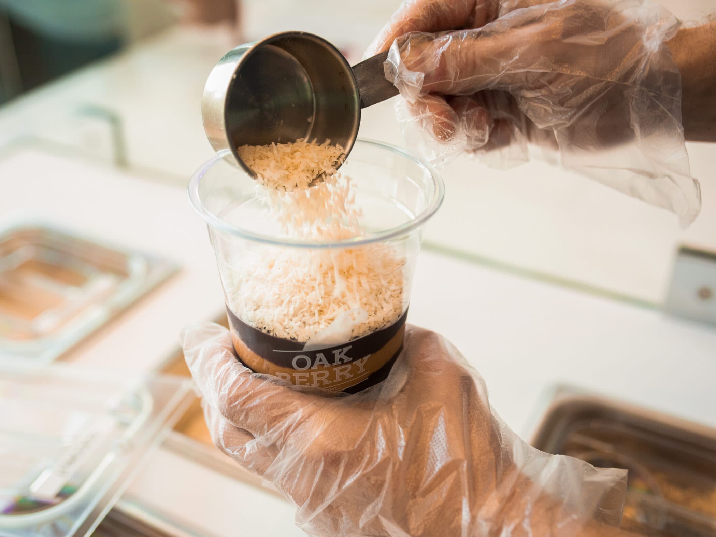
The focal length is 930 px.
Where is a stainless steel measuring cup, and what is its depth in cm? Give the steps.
Location: (288, 94)
Edges: (201, 104), (393, 85)
Size in the image = sqrt((393 - 201)^2 + (104 - 85)^2) = 193 px
Actual size: about 8.1 cm
Depth = focal length * actual size / size in the image = 930 * 8.1 / 193 = 39.0 cm
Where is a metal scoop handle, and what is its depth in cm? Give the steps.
Location: (373, 80)
Edges: (371, 57), (375, 103)
Size in the image = sqrt((375 - 371)^2 + (103 - 57)^2) = 46 px
Actual size: about 2.0 cm
Depth = focal length * actual size / size in the image = 930 * 2.0 / 46 = 40.4 cm
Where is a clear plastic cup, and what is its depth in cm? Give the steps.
Location: (320, 278)
Edges: (241, 360), (418, 159)
Size in the image = sqrt((418 - 241)^2 + (360 - 159)^2) = 268 px
Actual size: about 10.6 cm
Depth = focal length * actual size / size in the image = 930 * 10.6 / 268 = 36.8 cm
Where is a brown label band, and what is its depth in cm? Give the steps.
Location: (324, 361)
Edges: (235, 350), (394, 359)
Size in the image = sqrt((394 - 235)^2 + (359 - 350)^2) = 159 px
Actual size: about 6.4 cm
Depth = focal length * actual size / size in the image = 930 * 6.4 / 159 = 37.4 cm
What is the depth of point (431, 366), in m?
0.399
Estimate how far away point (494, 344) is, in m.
0.569
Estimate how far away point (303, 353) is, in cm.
35.8
